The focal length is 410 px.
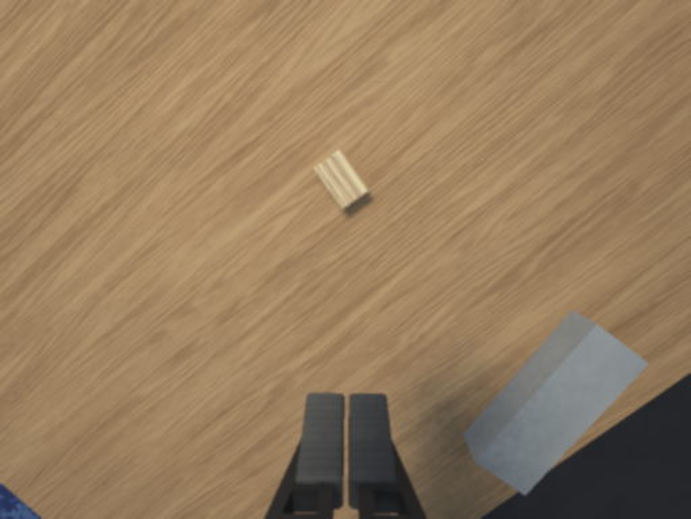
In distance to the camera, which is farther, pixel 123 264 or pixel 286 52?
pixel 123 264

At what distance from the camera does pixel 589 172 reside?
27.8 centimetres

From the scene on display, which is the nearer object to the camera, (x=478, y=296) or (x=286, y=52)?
(x=286, y=52)

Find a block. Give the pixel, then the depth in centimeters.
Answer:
(340, 179), 26.2 centimeters

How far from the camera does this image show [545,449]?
285 millimetres

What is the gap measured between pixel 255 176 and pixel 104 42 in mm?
124

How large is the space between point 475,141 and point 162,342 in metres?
0.262

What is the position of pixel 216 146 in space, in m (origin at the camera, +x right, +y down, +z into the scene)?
(-0.086, -0.075, 0.274)

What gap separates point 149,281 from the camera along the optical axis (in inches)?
11.49

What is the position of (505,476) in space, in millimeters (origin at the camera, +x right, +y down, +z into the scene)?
(113, 153, 290)

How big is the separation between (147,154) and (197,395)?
0.580 ft

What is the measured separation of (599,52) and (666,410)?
1.682 ft

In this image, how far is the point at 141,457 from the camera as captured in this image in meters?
0.319

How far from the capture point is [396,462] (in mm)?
77

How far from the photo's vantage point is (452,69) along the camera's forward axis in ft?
0.868

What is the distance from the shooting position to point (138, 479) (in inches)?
12.73

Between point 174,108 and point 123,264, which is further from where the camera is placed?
point 123,264

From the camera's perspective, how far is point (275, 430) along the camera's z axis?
0.315 metres
